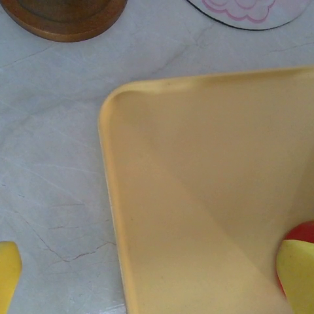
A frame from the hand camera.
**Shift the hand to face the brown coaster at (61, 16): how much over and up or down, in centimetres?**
Along its own axes, the gripper should go toward the brown coaster at (61, 16) by 6.8 cm to the left and 8.5 cm up.

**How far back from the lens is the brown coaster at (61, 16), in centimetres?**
The brown coaster at (61, 16) is at a depth of 20.4 cm.

